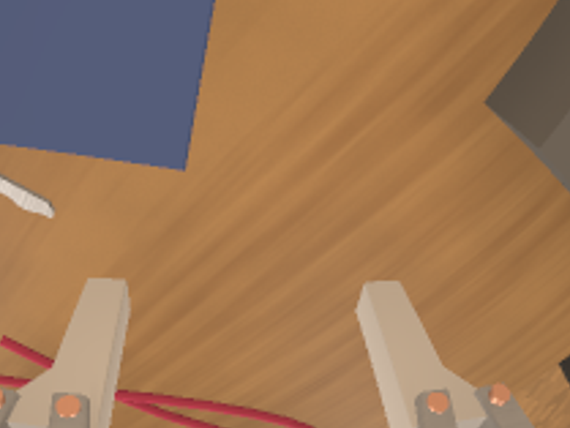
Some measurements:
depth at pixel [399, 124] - 12.5 cm
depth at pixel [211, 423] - 19.9 cm
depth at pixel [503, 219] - 14.9 cm
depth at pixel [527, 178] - 14.1 cm
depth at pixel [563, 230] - 15.7 cm
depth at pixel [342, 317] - 16.5 cm
